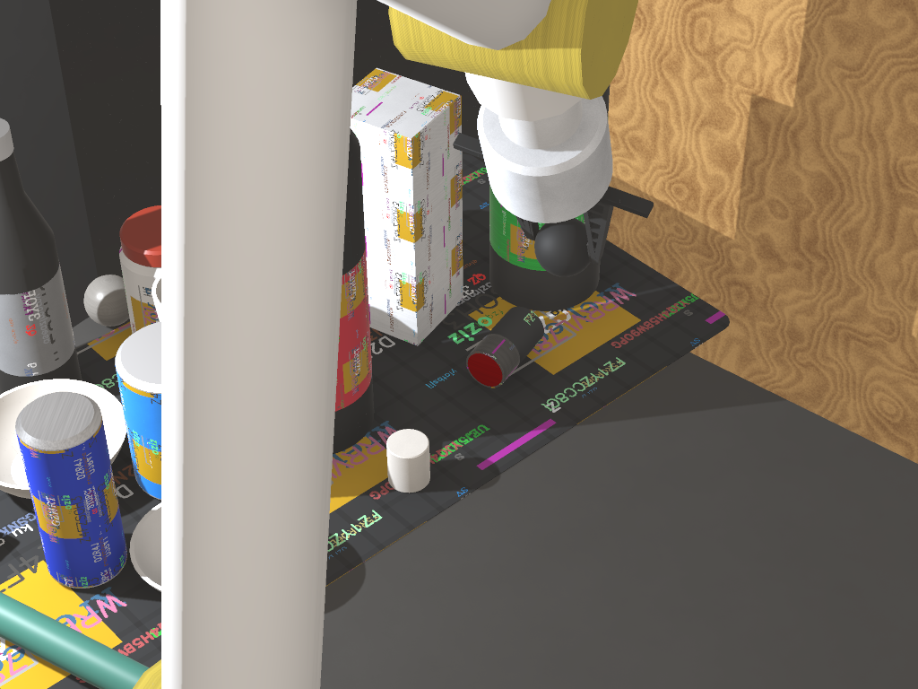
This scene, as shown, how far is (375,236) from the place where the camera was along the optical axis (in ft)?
4.308

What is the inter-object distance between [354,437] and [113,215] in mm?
1593

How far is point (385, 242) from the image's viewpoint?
4.302 ft

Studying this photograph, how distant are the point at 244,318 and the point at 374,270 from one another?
0.638m

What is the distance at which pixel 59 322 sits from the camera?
126.5 centimetres

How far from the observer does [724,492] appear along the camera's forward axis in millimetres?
1238

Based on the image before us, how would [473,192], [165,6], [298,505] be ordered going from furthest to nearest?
[473,192] > [298,505] > [165,6]

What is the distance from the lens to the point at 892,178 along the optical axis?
148.4cm

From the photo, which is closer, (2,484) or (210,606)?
(210,606)

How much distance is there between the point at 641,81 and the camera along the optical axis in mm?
1610

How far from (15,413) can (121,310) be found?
0.420 ft

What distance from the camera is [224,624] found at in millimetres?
771

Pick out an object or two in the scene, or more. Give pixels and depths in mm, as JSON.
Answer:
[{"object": "battery", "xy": [505, 347], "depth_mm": 1310}, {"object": "ball", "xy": [107, 300], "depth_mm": 1353}]

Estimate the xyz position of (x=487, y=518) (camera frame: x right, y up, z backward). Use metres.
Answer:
(0.019, -0.119, -1.222)

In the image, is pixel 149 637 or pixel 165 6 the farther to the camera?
pixel 149 637

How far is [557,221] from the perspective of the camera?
1068 mm

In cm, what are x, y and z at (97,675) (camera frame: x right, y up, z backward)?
(-22.3, -20.4, -109.4)

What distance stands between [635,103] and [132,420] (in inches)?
25.18
